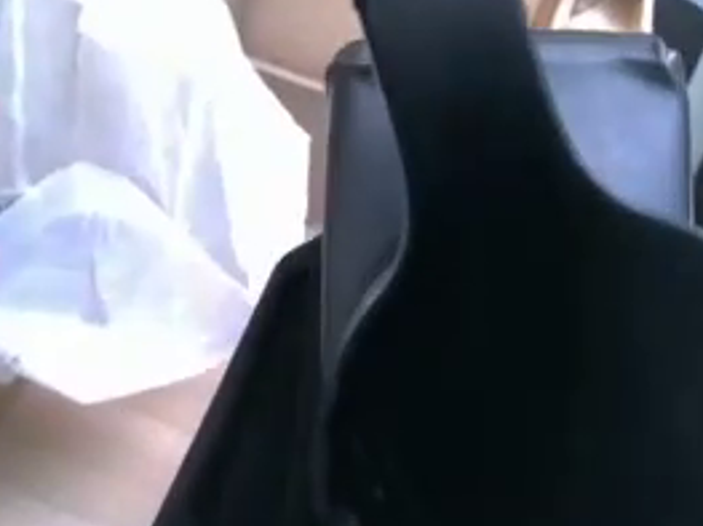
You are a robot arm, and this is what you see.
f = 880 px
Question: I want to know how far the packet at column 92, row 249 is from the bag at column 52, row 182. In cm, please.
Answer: Around 4.9 cm, point to point.

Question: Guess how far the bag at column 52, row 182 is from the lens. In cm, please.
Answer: Depth: 55.0 cm.

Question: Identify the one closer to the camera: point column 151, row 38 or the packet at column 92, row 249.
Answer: It's point column 151, row 38.

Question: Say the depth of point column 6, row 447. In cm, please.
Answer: 58.3 cm.

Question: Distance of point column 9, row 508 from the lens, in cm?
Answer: Somewhere near 54.6 cm.

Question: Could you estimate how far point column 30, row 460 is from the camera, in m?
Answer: About 0.578 m from the camera.

